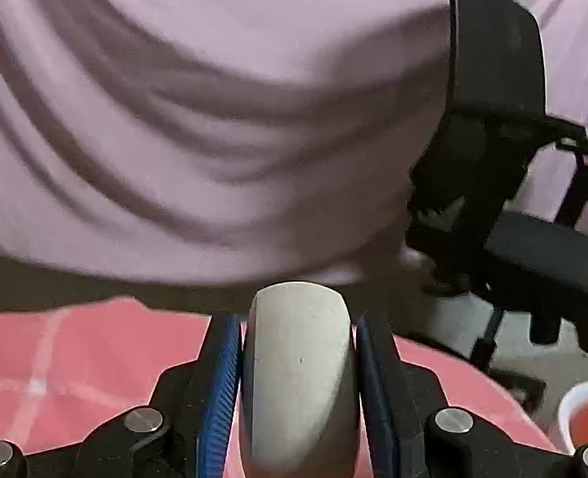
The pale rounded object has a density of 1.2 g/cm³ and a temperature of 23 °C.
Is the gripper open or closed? Closed on an object
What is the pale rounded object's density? Its density is 1.2 g/cm³.
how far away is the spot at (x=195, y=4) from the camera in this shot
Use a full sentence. The distance between the lens and the spot at (x=195, y=4) is 33.8 in.
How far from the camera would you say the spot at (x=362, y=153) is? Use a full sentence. The camera's distance to the spot at (x=362, y=153) comes out to 41.4 in.
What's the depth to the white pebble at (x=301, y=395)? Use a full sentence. The distance between the lens and the white pebble at (x=301, y=395) is 4.0 in.
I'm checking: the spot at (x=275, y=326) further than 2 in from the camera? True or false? true
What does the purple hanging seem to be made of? It seems to be made of fabric.
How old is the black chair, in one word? Unknown
